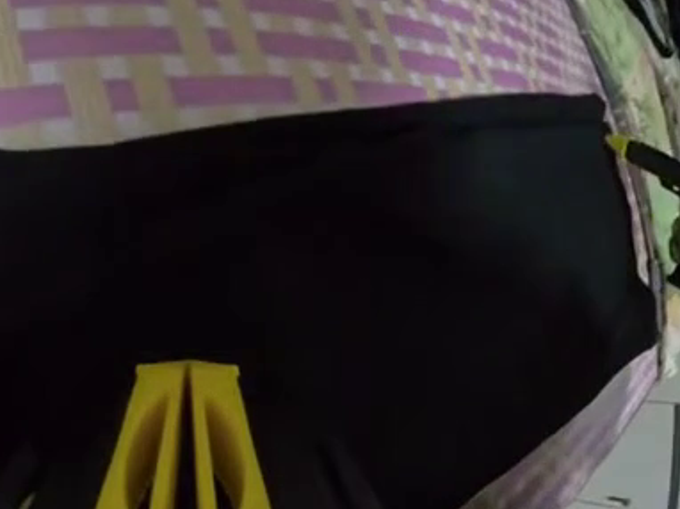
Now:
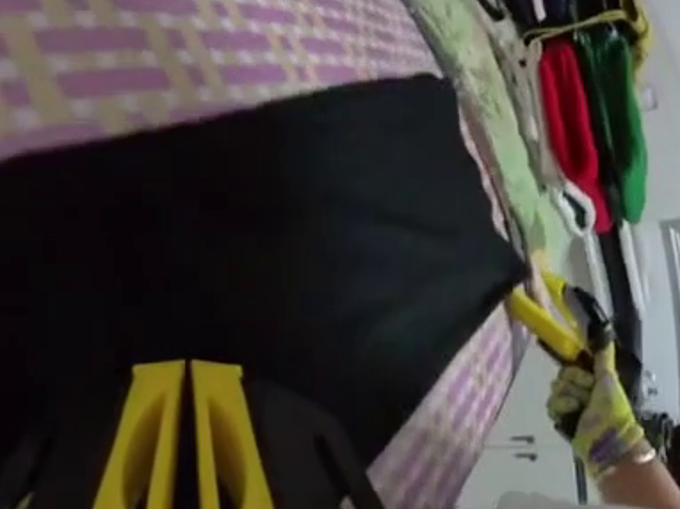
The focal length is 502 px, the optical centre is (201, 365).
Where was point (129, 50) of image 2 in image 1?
[323, 22]
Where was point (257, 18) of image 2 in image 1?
[439, 13]
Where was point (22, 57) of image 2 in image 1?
[228, 11]
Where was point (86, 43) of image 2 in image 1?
[286, 8]
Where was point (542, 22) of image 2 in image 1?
out of view
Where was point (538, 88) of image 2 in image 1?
out of view
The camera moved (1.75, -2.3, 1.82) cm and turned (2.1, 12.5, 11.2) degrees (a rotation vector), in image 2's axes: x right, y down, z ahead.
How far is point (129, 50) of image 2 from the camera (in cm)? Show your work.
In image 1: (323, 22)
Lens distortion: too large to triangulate
Depth by eye ~ 26.0 cm
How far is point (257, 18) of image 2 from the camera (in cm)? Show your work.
In image 1: (439, 13)
Lens distortion: too large to triangulate
Depth by eye ~ 34.9 cm
